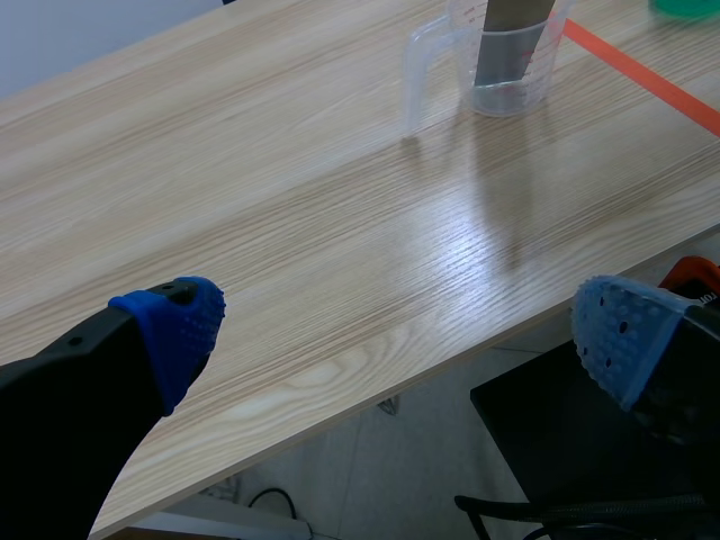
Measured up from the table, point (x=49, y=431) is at 20.7 cm.
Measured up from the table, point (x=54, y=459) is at 20.4 cm.
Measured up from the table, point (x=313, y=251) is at 0.0 cm.
